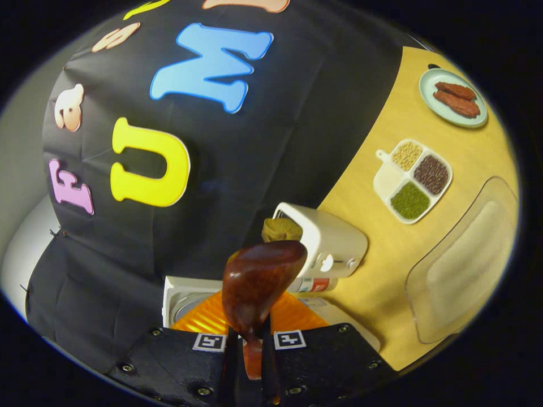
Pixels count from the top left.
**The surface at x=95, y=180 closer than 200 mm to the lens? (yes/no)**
no

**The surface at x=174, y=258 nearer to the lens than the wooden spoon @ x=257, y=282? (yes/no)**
no

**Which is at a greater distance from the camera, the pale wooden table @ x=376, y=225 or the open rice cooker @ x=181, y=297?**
pale wooden table

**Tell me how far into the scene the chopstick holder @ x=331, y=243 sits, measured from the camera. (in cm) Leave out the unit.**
29.6

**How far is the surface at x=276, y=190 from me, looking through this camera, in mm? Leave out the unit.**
588

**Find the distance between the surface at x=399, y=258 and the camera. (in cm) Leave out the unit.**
28.4

